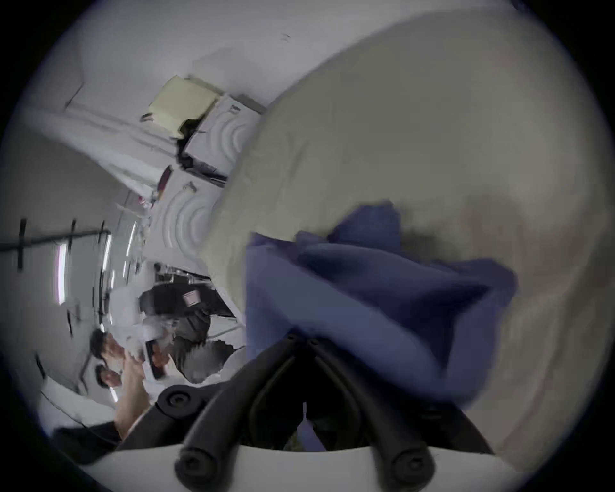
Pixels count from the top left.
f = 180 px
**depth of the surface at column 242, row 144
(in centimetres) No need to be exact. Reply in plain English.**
The estimated depth of the surface at column 242, row 144 from the camera is 106cm.

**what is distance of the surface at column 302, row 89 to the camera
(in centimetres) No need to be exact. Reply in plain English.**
The surface at column 302, row 89 lies at roughly 47cm from the camera.

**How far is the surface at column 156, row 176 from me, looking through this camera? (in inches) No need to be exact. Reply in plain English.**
The camera is separated from the surface at column 156, row 176 by 56in.

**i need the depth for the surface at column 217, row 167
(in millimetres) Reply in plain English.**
In this image, the depth of the surface at column 217, row 167 is roughly 981mm.

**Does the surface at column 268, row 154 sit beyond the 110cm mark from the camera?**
no

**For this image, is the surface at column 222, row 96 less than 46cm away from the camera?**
no

